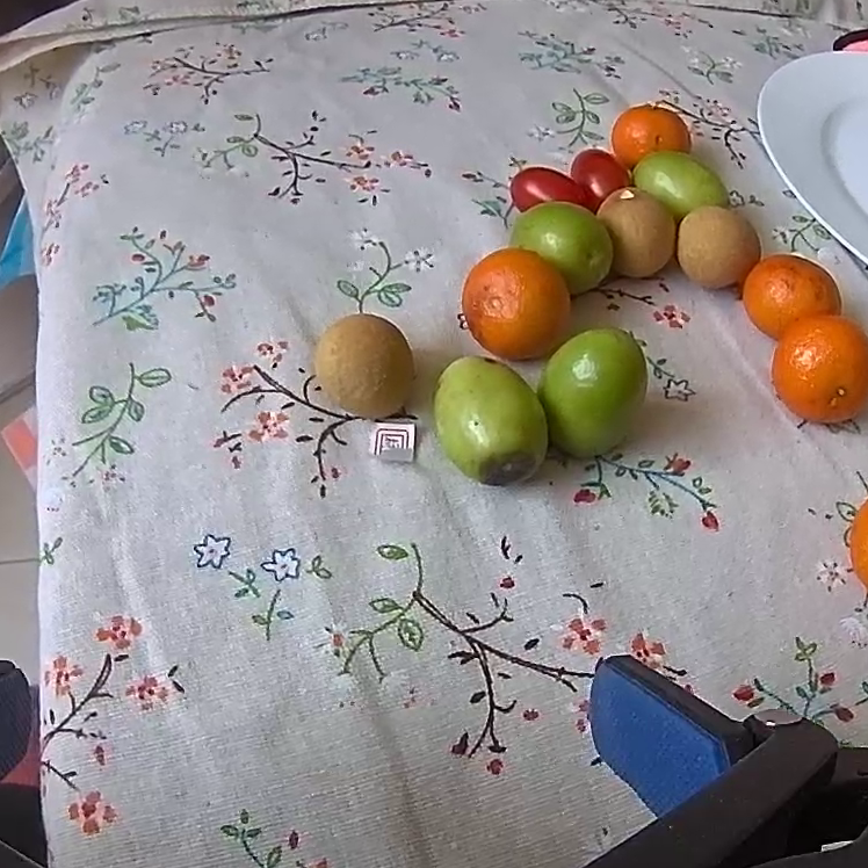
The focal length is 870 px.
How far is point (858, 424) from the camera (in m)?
0.227
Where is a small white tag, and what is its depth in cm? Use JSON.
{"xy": [392, 443], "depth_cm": 23.5}
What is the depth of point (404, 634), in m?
0.204
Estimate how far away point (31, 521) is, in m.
0.622
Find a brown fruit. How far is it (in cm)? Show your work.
Position in the image: (363, 368)
Opposite edges: (363, 313), (363, 418)
Size in the image = 418 - 313 = 105 px
Actual size ≈ 2.8 cm
Depth = focal length * actual size / size in the image = 870 * 2.8 / 105 = 23.2 cm
